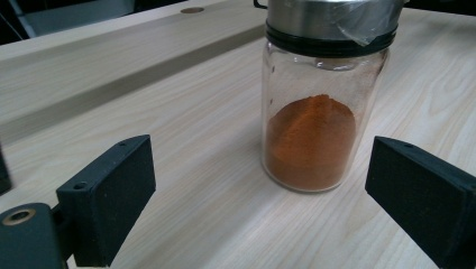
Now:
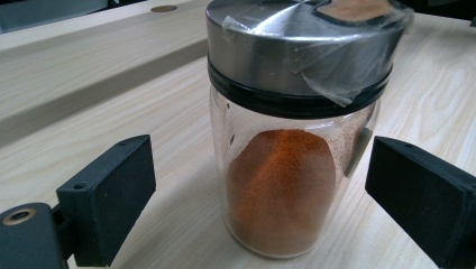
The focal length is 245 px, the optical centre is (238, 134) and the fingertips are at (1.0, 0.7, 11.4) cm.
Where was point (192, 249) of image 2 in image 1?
[237, 187]
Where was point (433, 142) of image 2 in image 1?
[441, 116]
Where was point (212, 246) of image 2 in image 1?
[254, 185]
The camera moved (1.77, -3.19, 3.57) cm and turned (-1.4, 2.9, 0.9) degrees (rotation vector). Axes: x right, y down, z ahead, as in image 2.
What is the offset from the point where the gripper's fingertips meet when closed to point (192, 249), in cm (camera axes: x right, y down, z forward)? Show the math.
Match in image 1: (237, 187)
Lens distortion: small
Without the rotation = (237, 187) rotated by (1.4, -2.9, -0.9) degrees = (225, 181)
Disparity in y = 181 - 249 = -68 px
Pixels from centre = 181 - 134 = 47 px
Depth = (focal length * move down - pixels from centre * move ahead) / disparity = (245 * (-3.19) - 47 * 3.57) / (-68) = (-781.55 - 167.79) / (-68) = -949.34 / (-68) = 14.0 cm
Right of the camera = (x - centre x) * depth / focal length = (192 - 238) * 14.0 / 245 = -2.6 cm
Down from the camera = (y - centre y) * depth / focal length = (249 - 134) * 14.0 / 245 = 6.6 cm
Offset = (right, down, depth) - fingertips = (-2.6, 6.6, 14.0) - (1.0, 0.7, 11.4) = (-3.6, 5.9, 2.6) cm
If I closed now, would that point be between the fingertips? no
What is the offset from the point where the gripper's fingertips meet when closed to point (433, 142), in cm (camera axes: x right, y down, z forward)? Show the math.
Match in image 1: (441, 116)
Lens distortion: small
Without the rotation = (441, 116) rotated by (1.4, -2.9, -0.9) degrees = (421, 108)
Disparity in y = 108 - 142 = -34 px
Pixels from centre = 108 - 134 = -26 px
Depth = (focal length * move down - pixels from centre * move ahead) / disparity = (245 * (-3.19) - (-26) * 3.57) / (-34) = (-781.55 - (-92.82)) / (-34) = -688.73 / (-34) = 20.3 cm
Right of the camera: about 16.4 cm
Down from the camera: about 0.7 cm
Offset = (right, down, depth) - fingertips = (16.4, 0.7, 20.3) - (1.0, 0.7, 11.4) = (15.4, 0.0, 8.9) cm
If I closed now, would that point be between the fingertips? no
